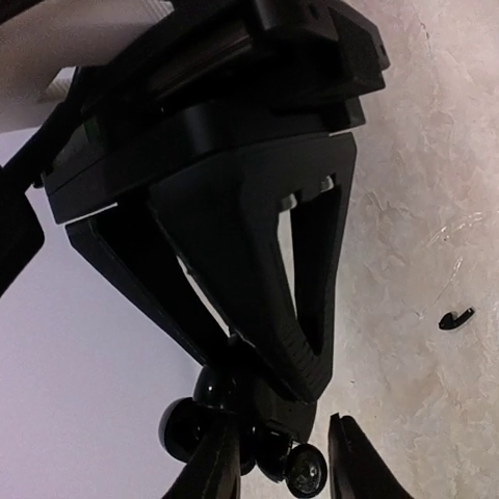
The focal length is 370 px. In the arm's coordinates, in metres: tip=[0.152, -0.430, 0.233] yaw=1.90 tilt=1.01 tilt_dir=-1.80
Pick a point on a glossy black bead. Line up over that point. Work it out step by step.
Glossy black bead: pixel (304, 473)
Going straight down, the gripper lands at: (289, 429)
Gap right in the image ≈ 0.003 m
Gap up in the image ≈ -0.015 m
Image right, in the arm's axes = (cos(yaw), sin(yaw)) = (cos(1.90), sin(1.90)) = (-0.323, 0.946)
Image up, in the arm's axes = (-sin(yaw), cos(yaw)) = (-0.946, -0.323)
Move = gap right × image right + gap up × image up = 0.003 × (-0.323, 0.946) + (-0.015) × (-0.946, -0.323) = (0.013, 0.008) m
New position = tip + move = (0.152, -0.430) + (0.013, 0.008) = (0.165, -0.422) m
Distance to move = √(0.013² + 0.008²) = 0.015 m
Already lined up (within 0.02 m)? 0.015 < 0.02, so yes
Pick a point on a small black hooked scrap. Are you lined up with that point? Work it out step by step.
Small black hooked scrap: pixel (453, 319)
Going straight down, the gripper lands at: (289, 429)
Gap right in the image ≈ -0.063 m, ignoring height (the point only appears right of the landing spot because of the viewpoint)
Gap up in the image ≈ -0.007 m, ignoring height (the point only appears above the landing spot because of the viewpoint)
Image right, in the arm's axes = (cos(yaw), sin(yaw)) = (cos(1.90), sin(1.90)) = (-0.323, 0.946)
Image up, in the arm's axes = (-sin(yaw), cos(yaw)) = (-0.946, -0.323)
Move = gap right × image right + gap up × image up = -0.063 × (-0.323, 0.946) + (-0.007) × (-0.946, -0.323) = (0.027, -0.057) m
New position = tip + move = (0.152, -0.430) + (0.027, -0.057) = (0.179, -0.487) m
Distance to move = √(0.027² + (-0.057)²) = 0.063 m
Lined up (within 0.02 m)? 0.063 ≥ 0.02, so no
